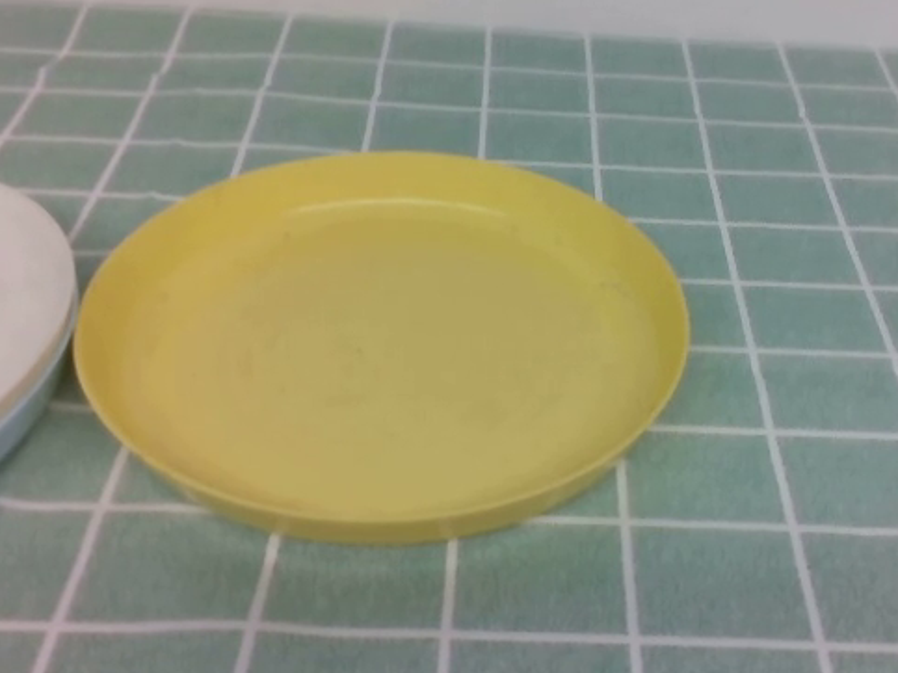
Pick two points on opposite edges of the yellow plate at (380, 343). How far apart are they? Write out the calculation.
Physical size: about 19.4 cm
Opposite edges: (75, 348), (686, 348)
Apparent size = 686 - 75 = 611 px
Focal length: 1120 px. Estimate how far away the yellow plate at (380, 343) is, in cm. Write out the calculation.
Depth = focal length * physical size / apparent size = 1120 * 19.4 / 611 = 35.6 cm
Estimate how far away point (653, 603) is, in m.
0.313
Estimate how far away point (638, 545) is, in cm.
32.8
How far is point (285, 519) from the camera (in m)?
0.307
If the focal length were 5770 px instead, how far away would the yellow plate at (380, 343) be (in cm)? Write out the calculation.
Depth = focal length * physical size / apparent size = 5770 * 19.4 / 611 = 183.2 cm
